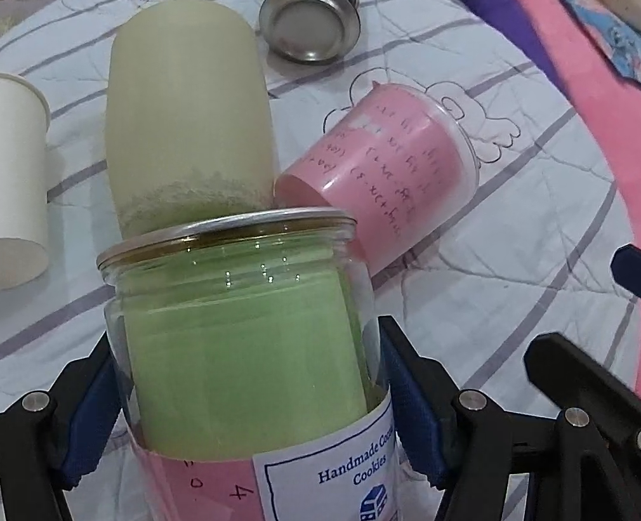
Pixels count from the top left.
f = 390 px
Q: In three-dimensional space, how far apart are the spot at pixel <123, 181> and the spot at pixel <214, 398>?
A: Straight line: 4 inches.
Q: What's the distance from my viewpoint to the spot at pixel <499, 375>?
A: Estimated at 7 inches.
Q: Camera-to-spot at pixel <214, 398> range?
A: The spot at pixel <214, 398> sits about 3 inches away.
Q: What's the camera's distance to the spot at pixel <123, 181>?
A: It's about 5 inches away.
